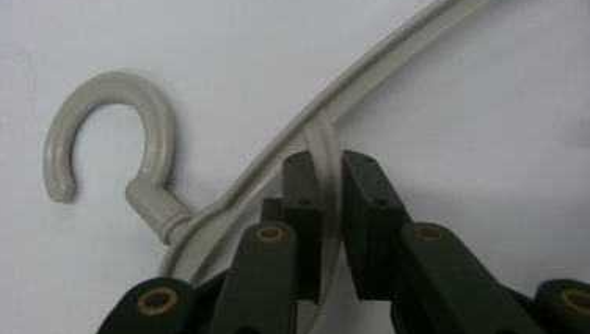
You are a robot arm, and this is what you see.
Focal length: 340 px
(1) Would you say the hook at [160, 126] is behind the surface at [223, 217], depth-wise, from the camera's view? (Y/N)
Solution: Y
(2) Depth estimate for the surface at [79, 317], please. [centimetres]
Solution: 14.2
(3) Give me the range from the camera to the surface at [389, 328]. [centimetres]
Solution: 11.3
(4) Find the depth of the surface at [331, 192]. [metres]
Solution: 0.094
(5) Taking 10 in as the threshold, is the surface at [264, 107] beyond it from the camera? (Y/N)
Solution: N
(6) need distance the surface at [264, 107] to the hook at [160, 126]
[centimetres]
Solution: 4.1
